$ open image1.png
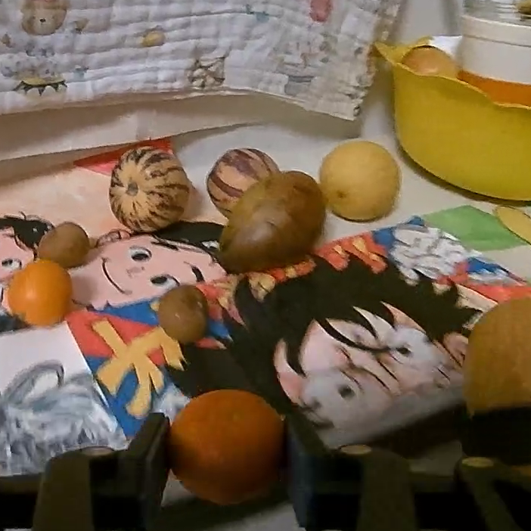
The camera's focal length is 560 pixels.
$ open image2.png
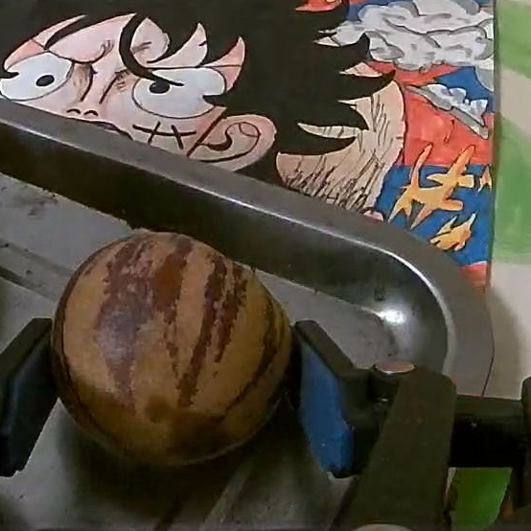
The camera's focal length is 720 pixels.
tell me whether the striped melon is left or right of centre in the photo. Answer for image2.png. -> left
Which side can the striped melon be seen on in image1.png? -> left
